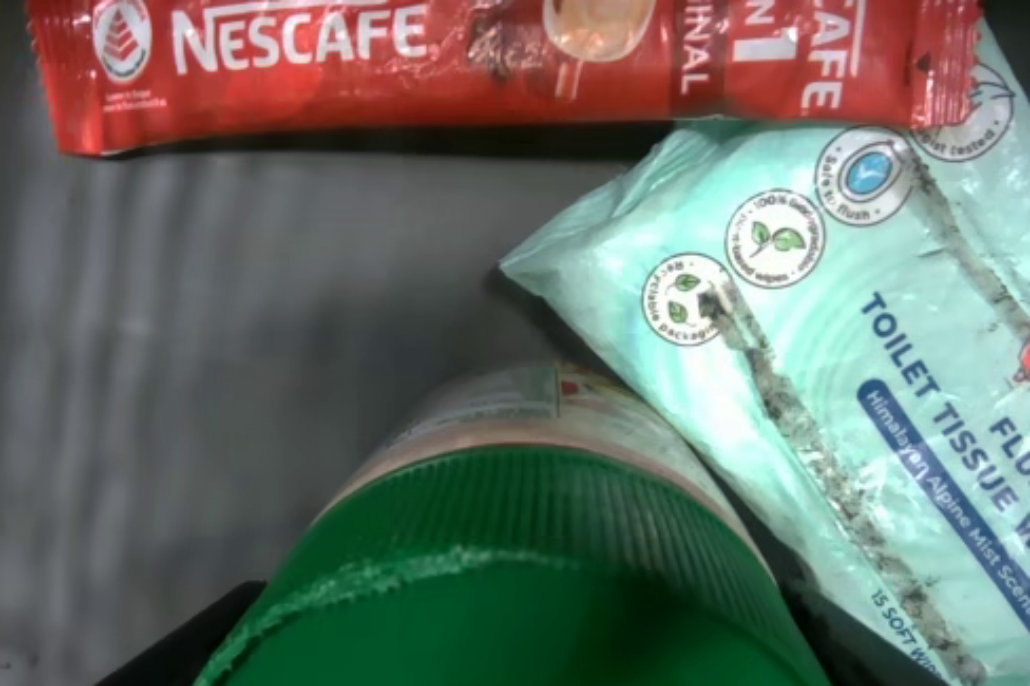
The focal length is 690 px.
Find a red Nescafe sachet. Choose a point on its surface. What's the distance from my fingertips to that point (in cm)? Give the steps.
Where the fingertips would meet: at (516, 619), depth ≈ 9.5 cm
Red Nescafe sachet: at (478, 58), depth ≈ 10.2 cm
Forward = object depth − fingertip depth = 10.2 − 9.5 = 0.7 cm
Right of the fingertips ≈ -0.6 cm
Down from the fingertips ≈ -8.1 cm
Total distance = √(forward² + right² + down²) = √(0.7² + (-0.6)² + (-8.1)²) = 8.2 cm
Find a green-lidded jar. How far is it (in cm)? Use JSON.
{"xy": [503, 608], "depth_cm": 5.5}
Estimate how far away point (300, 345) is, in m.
0.139
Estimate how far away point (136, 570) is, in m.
0.151
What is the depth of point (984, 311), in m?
0.102
